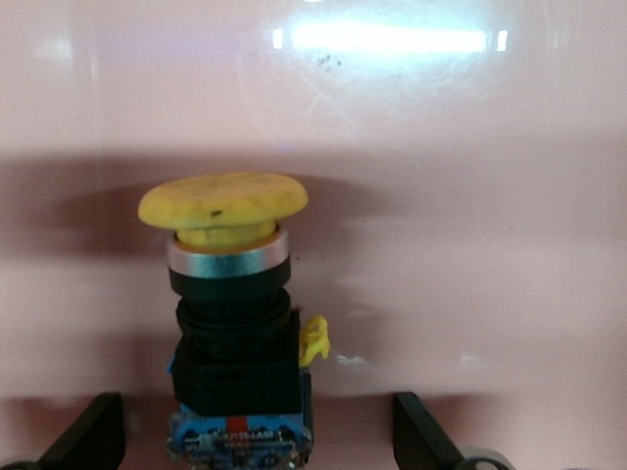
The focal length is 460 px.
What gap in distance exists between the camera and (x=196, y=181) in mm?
118

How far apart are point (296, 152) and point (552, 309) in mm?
87

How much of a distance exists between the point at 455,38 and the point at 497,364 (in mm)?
93

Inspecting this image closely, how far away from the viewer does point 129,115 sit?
0.399 ft

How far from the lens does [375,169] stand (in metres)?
0.126

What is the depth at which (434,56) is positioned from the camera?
0.393 ft

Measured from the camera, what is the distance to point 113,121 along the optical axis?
0.122 metres

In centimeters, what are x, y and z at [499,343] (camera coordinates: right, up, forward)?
(5.5, -3.2, 13.7)

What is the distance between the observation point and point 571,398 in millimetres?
141

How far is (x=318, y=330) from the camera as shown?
12.6 cm

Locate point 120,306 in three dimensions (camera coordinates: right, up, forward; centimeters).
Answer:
(-5.7, -2.1, 13.3)

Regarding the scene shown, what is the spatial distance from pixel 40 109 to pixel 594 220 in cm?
15.5

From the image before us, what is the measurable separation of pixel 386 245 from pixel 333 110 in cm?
4.0

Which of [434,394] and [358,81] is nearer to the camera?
[358,81]

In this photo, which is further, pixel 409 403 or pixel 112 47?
pixel 409 403

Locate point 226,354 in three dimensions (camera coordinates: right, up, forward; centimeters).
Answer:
(-2.2, -3.0, 11.5)

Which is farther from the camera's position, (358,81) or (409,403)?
(409,403)

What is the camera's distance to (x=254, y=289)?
4.29 inches

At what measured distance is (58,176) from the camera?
12.5 cm

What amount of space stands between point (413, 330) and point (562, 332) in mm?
44

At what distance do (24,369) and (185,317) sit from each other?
6.6 centimetres
